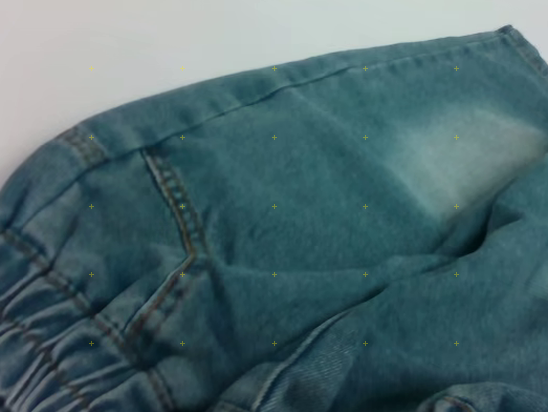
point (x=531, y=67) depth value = 51.8 cm
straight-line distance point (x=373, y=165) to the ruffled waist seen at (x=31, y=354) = 21.0 cm
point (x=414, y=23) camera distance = 49.2 cm
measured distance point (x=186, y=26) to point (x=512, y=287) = 23.3 cm
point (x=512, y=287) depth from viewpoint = 31.8 cm
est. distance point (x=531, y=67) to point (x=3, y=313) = 44.5 cm
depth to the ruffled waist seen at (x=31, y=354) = 22.6 cm
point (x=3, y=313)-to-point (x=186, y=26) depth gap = 14.8 cm
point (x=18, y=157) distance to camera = 27.8 cm
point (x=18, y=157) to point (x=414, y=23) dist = 32.8 cm
